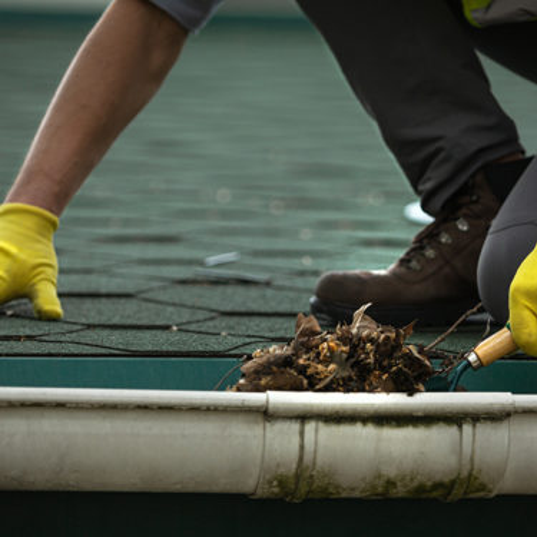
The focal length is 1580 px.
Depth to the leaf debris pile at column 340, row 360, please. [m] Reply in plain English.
Relative to the camera, the leaf debris pile at column 340, row 360 sits at a depth of 1.559 metres.
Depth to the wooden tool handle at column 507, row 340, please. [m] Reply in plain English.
Relative to the camera, the wooden tool handle at column 507, row 340 sits at a depth of 1.642 metres.
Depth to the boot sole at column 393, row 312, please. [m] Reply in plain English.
Relative to the camera, the boot sole at column 393, row 312 sits at a depth of 2.094 metres.
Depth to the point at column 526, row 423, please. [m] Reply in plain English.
Relative to the camera, the point at column 526, row 423 sits at a depth of 1.506 metres.
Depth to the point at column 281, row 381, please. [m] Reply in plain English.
Relative to the camera, the point at column 281, row 381 sits at a depth of 1.542 metres.
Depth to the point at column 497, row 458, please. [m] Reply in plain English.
Relative to the camera, the point at column 497, row 458 sits at a depth of 1.504 metres.
